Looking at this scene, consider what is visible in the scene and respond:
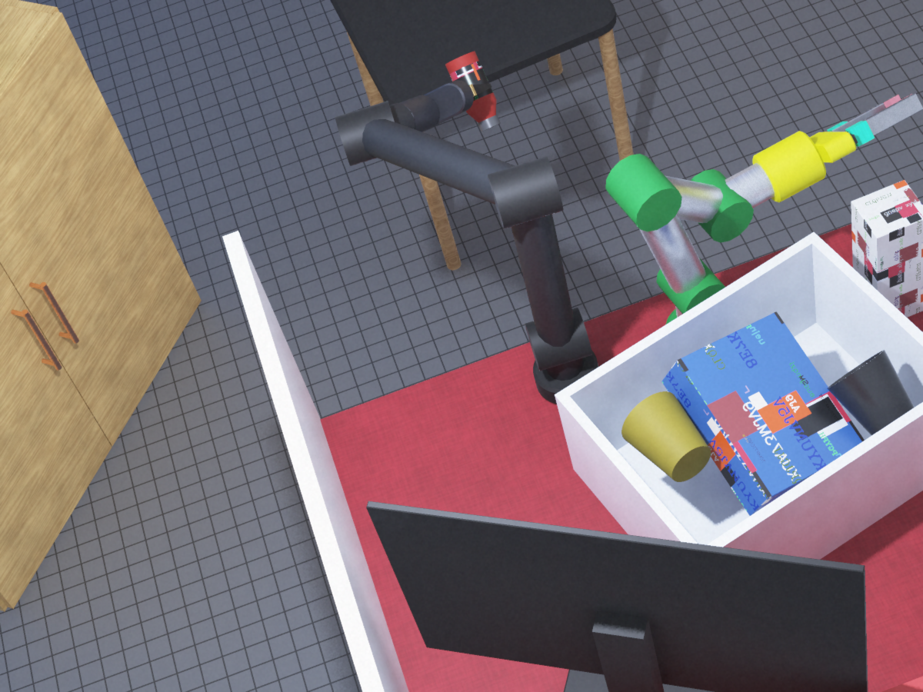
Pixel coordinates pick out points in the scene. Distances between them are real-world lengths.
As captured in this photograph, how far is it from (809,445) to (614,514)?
272 mm

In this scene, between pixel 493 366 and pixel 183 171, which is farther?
pixel 183 171

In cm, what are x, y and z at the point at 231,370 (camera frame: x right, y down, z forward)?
(-43.8, 4.6, 348.8)

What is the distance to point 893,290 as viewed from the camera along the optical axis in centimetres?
237.3

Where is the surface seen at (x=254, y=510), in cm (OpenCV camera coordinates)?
(-37.1, 29.7, 328.2)

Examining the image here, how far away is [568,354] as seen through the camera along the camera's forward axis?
2.38m

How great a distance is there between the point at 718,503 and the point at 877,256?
1.216 feet

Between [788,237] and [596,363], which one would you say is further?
[788,237]

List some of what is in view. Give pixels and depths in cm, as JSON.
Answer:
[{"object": "box", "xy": [761, 410], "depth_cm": 220.0}, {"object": "cup", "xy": [666, 437], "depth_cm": 217.6}]

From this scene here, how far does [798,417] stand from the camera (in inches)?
86.89

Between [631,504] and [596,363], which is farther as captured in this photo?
[596,363]

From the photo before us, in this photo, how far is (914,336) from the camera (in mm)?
2204

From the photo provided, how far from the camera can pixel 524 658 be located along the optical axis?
2084 millimetres

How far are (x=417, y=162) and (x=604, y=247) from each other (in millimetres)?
1285

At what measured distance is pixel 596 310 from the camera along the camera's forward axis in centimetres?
341.0

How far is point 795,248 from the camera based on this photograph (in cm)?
231.8

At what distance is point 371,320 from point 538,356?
45.74 inches

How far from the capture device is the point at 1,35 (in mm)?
2992
